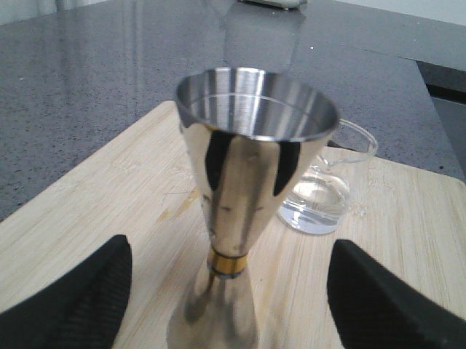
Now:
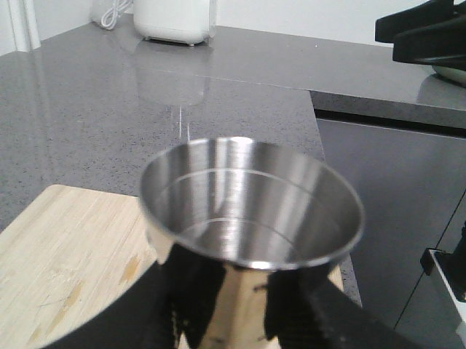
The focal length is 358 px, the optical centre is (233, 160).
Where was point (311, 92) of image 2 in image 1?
[417, 62]
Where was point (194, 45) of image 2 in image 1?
[288, 9]
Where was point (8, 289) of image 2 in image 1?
[135, 175]
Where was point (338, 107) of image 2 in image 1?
[446, 82]
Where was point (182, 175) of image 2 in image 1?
moved
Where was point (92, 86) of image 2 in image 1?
[192, 33]
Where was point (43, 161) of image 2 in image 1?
[153, 85]
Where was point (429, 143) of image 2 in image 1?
out of view
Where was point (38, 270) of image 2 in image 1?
[161, 165]
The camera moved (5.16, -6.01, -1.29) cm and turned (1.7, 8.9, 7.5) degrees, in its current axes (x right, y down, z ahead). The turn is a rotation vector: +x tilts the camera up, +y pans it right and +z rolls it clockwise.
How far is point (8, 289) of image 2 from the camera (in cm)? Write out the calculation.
Match in image 1: (135, 175)
Lens distortion: small
Without the rotation = (135, 175) rotated by (-1.7, -8.9, -7.5) degrees = (76, 204)
Parallax in y = 204 - 289 = -85 px
Pixels from centre = 204 - 160 = 44 px
Depth = (focal length * move down - pixels from centre * move ahead) / parallax = (358 * (-6.01) - 44 * (-1.29)) / (-85) = (-2151.58 - (-56.76)) / (-85) = -2094.82 / (-85) = 24.6 cm
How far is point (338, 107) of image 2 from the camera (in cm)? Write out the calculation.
Match in image 1: (446, 82)
Lens distortion: small
Without the rotation = (446, 82) rotated by (-1.7, -8.9, -7.5) degrees = (366, 77)
Parallax in y = 77 - 107 = -30 px
Pixels from centre = 77 - 160 = -83 px
Depth = (focal length * move down - pixels from centre * move ahead) / parallax = (358 * (-6.01) - (-83) * (-1.29)) / (-30) = (-2151.58 - 107.07) / (-30) = -2258.65 / (-30) = 75.3 cm
